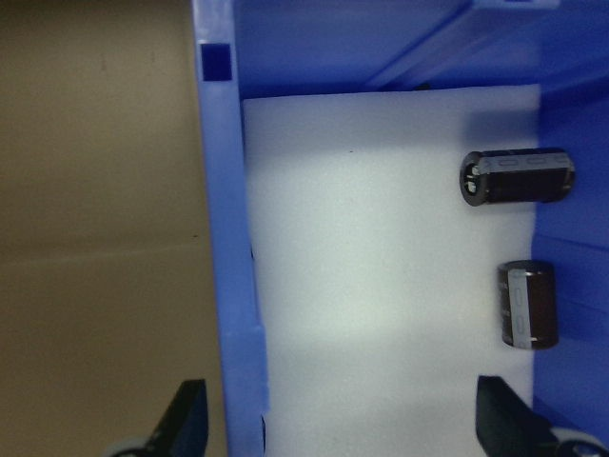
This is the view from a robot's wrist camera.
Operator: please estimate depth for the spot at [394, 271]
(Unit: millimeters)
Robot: 276
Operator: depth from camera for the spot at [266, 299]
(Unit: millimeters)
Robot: 264
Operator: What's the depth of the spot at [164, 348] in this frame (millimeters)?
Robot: 267
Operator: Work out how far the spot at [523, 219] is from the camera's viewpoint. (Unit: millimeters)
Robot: 283
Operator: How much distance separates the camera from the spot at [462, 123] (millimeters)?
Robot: 272
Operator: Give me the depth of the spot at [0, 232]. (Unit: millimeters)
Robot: 250
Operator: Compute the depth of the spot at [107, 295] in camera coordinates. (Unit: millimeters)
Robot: 261
